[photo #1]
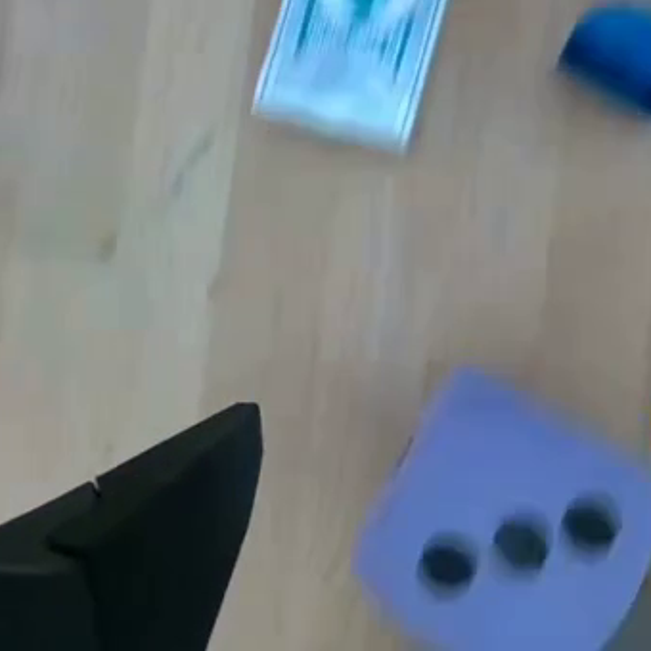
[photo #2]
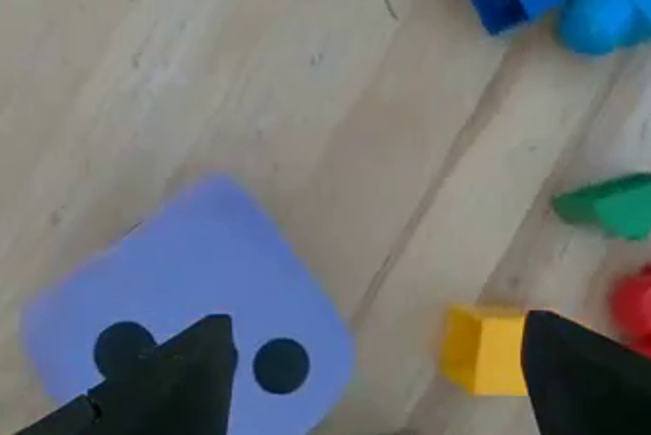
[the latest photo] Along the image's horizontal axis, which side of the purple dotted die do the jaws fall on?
right

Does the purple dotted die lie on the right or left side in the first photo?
right

